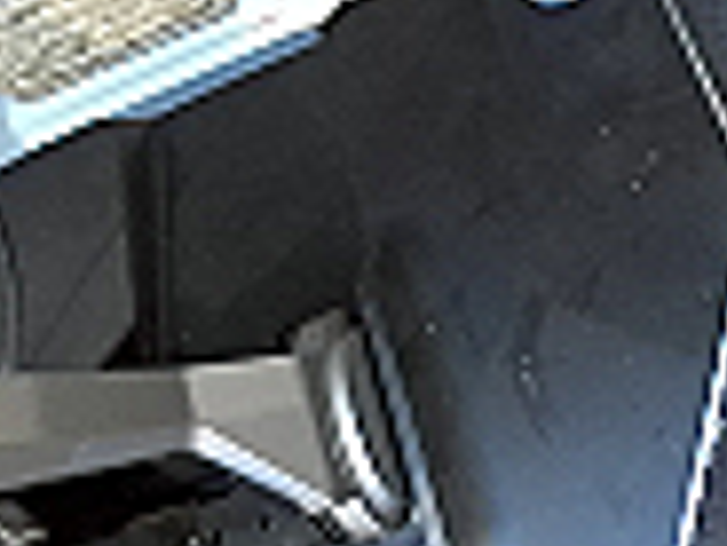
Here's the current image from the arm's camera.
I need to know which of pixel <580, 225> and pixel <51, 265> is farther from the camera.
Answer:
My answer is pixel <51, 265>.
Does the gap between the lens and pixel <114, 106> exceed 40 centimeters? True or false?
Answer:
true
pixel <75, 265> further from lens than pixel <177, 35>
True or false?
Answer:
false
